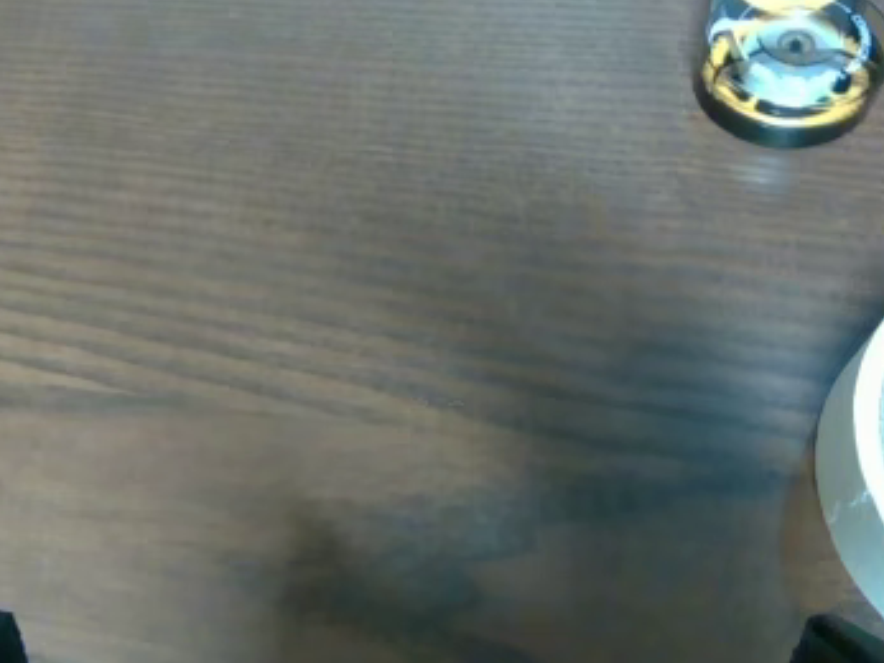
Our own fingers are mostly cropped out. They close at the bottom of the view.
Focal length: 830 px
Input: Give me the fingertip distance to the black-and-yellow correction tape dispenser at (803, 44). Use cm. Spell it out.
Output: twenty centimetres
